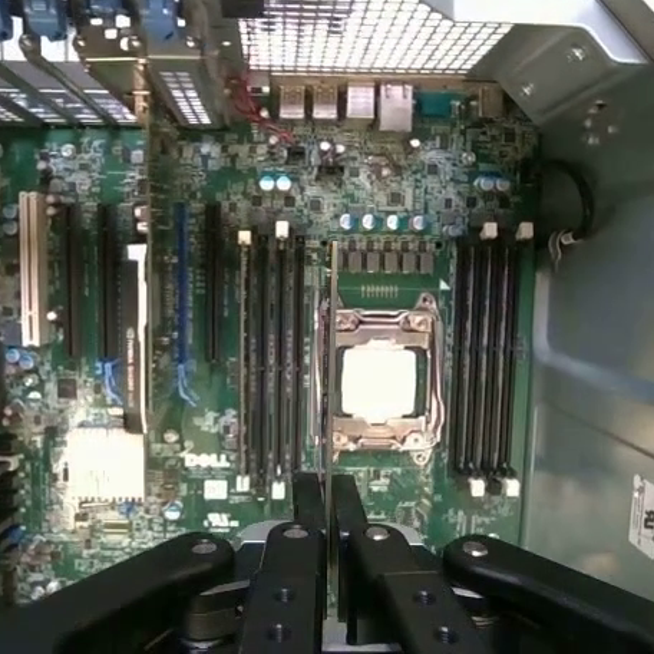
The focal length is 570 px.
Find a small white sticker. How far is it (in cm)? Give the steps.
Location: (646, 492)
Endpoints: (641, 552), (648, 480)
Span in the image = sqrt((648 - 641)^2 + (552 - 480)^2) = 72 px
True span ≈ 3.0 cm
Depth = focal length * true span / span in the image = 570 * 3.0 / 72 = 23.8 cm
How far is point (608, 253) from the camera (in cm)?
25.8
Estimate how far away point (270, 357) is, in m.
0.328
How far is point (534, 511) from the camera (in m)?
0.326
